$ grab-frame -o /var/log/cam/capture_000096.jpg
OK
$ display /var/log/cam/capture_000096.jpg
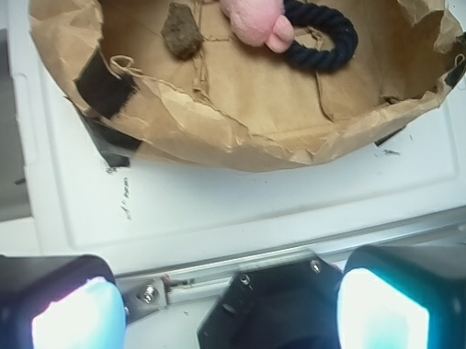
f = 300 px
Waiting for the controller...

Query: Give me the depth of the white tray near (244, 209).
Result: 10.4 inches
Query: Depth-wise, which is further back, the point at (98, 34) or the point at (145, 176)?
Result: the point at (145, 176)
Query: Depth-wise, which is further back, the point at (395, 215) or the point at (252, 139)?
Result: the point at (395, 215)
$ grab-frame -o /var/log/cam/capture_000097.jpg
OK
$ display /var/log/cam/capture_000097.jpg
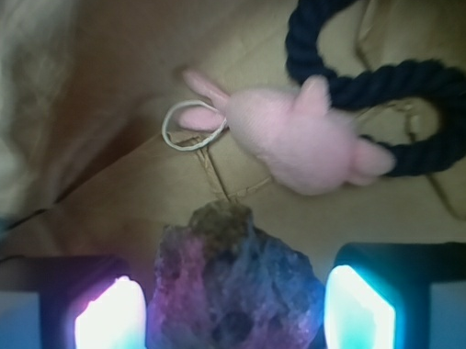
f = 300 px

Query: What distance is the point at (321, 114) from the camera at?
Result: 5.0 inches
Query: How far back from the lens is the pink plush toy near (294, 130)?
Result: 5.0 inches
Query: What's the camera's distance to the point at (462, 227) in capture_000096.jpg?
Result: 10.8 inches
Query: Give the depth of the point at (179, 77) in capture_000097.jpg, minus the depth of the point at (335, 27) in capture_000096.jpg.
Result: -3.9 inches
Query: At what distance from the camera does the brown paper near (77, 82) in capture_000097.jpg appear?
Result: 5.2 inches
